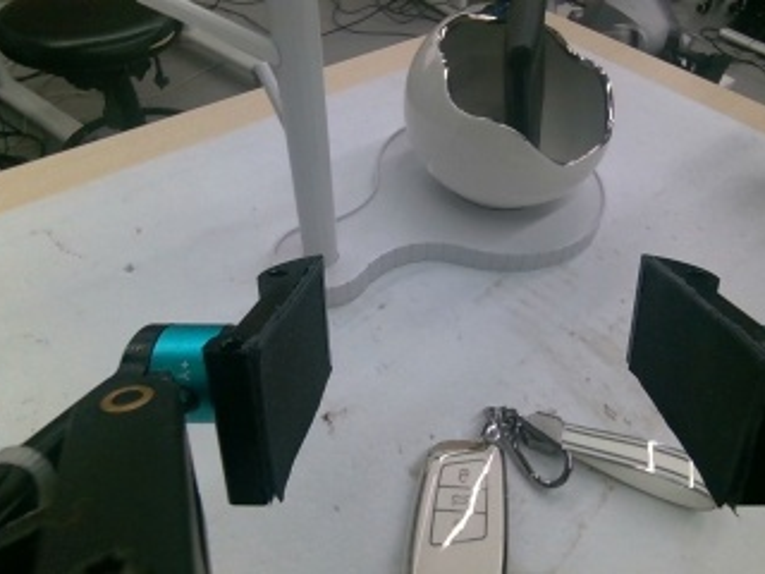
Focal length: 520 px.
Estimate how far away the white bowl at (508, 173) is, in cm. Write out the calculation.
Physical size ≈ 13.0 cm
Edge pixels: (407, 97), (611, 133)
Size in the image = √((611 - 407)² + (133 - 97)²) = 207 px
Distance from the camera = focal length · physical size / size in the image = 520 · 13.0 / 207 = 32.7 cm
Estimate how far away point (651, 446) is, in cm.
24.4
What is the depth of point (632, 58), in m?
0.610
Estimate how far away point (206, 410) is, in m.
0.079
